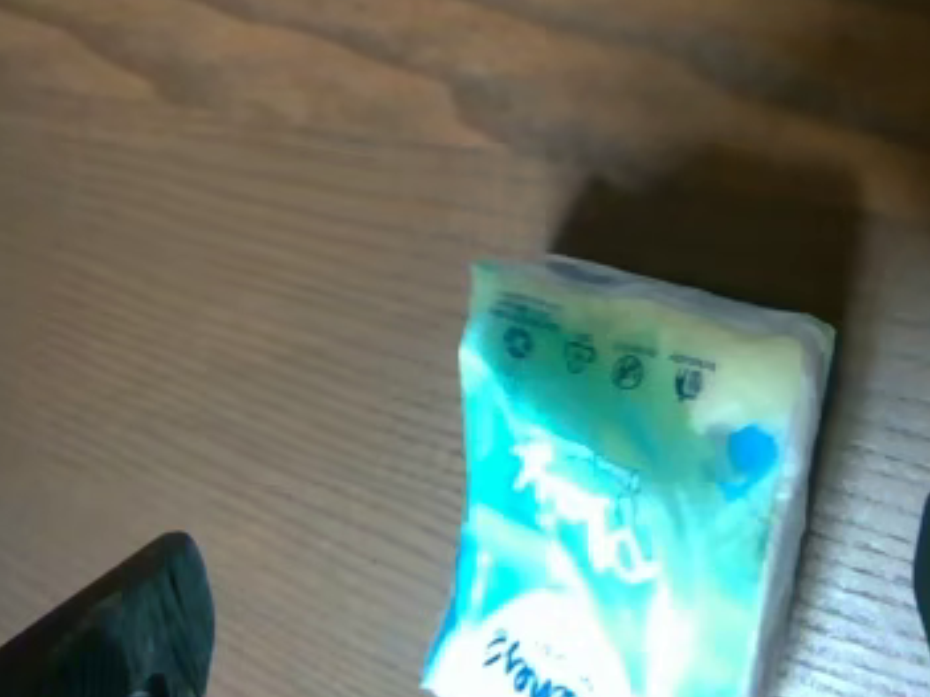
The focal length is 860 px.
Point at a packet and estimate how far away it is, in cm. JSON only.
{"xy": [642, 382], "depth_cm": 11.3}
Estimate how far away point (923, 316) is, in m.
0.12
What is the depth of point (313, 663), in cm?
19.1
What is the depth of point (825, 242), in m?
0.13
